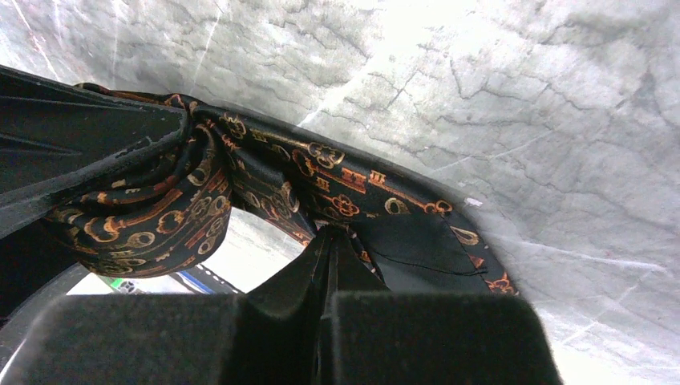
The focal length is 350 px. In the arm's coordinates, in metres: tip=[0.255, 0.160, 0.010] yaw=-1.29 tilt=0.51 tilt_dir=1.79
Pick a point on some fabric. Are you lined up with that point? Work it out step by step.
Fabric: pixel (143, 228)
Where the gripper would land: (337, 228)
Offset right in the picture ≈ -0.045 m
Offset up in the picture ≈ 0.029 m
Picture right, in the arm's axes = (cos(yaw), sin(yaw)) = (cos(-1.29), sin(-1.29)) = (0.277, -0.961)
Picture up, in the arm's axes = (-sin(yaw), cos(yaw)) = (0.961, 0.277)
Move = offset right × picture right + offset up × picture up = -0.045 × (0.277, -0.961) + 0.029 × (0.961, 0.277) = (0.015, 0.051) m
Goal = tip + move = (0.255, 0.160) + (0.015, 0.051) = (0.270, 0.211) m
Distance to move = √(0.015² + 0.051²) = 0.053 m
Lined up (within 0.02 m)? 0.053 ≥ 0.02, so no
